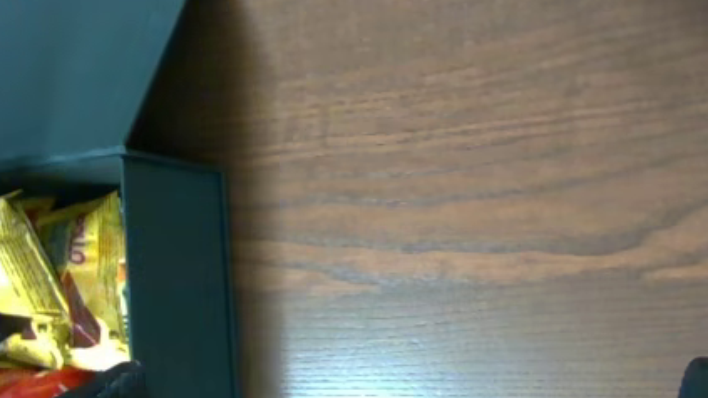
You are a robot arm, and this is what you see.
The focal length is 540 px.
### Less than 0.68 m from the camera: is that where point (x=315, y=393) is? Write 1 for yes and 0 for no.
1

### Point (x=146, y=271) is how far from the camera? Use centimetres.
Approximately 27.3 cm

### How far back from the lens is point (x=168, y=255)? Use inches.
Approximately 11.4 in

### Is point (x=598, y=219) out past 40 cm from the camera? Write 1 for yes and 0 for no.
0

